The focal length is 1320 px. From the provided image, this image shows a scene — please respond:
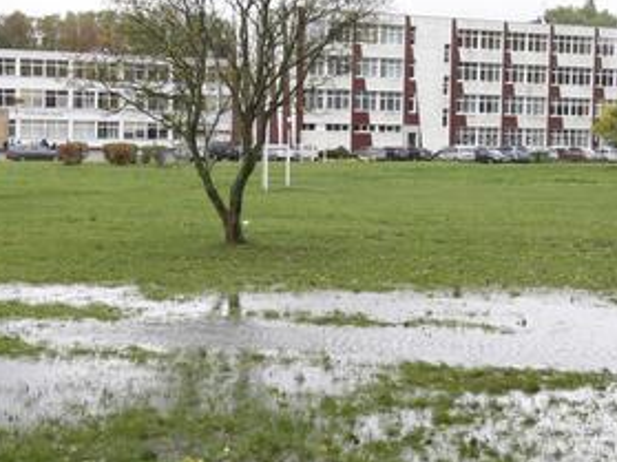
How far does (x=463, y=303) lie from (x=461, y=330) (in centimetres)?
254

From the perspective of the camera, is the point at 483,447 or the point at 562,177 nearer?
the point at 483,447

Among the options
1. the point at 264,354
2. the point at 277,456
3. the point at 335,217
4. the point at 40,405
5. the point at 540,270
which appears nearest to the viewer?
the point at 277,456

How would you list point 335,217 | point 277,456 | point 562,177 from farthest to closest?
point 562,177 → point 335,217 → point 277,456

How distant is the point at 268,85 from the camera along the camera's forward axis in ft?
84.3

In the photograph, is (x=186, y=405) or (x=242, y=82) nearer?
(x=186, y=405)

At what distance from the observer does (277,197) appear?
149ft

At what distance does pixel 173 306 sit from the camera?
58.7 ft

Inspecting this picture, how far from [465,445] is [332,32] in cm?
1690

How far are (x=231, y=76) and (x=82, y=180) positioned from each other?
3087cm

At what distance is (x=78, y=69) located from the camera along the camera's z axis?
91.1ft

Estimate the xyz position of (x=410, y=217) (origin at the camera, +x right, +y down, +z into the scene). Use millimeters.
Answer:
(2805, -361, 36539)

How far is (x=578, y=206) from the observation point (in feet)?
143

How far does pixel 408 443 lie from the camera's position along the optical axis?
986 cm

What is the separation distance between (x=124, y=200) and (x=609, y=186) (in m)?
25.4

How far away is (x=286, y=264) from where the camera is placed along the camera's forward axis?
23.5 meters

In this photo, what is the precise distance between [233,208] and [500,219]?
11.7 m

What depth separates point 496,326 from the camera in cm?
1630

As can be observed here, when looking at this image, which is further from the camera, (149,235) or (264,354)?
(149,235)

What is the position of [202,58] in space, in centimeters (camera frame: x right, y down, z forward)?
(-198, -322, 2512)

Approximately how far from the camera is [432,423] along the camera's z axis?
1058 centimetres

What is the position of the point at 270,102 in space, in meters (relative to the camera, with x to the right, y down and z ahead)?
(-0.75, -2.58, 26.96)

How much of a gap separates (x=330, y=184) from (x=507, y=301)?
37351mm
